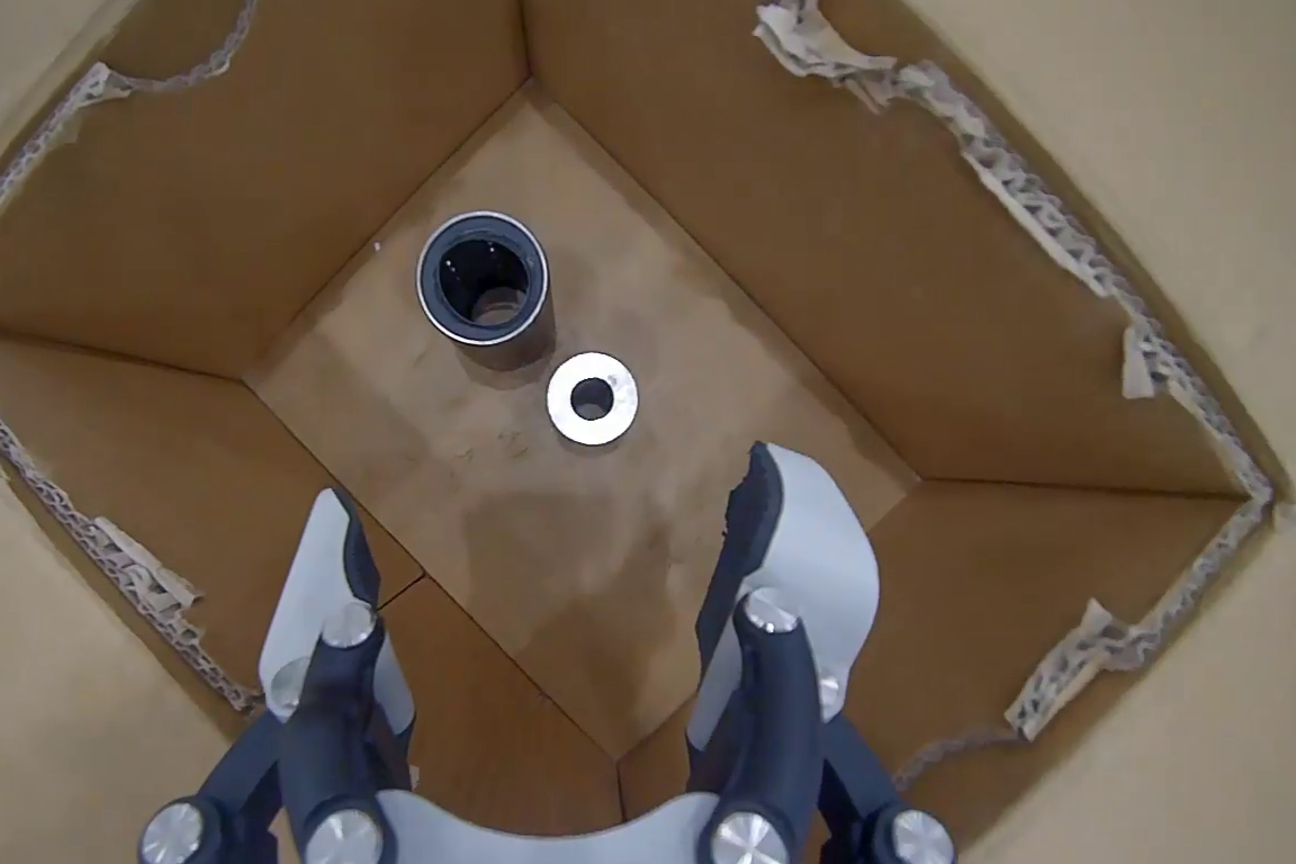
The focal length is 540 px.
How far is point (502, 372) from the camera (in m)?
0.275
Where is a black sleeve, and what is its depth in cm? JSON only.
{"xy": [485, 275], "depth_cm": 23.6}
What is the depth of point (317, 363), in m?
0.277
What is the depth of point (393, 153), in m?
0.237
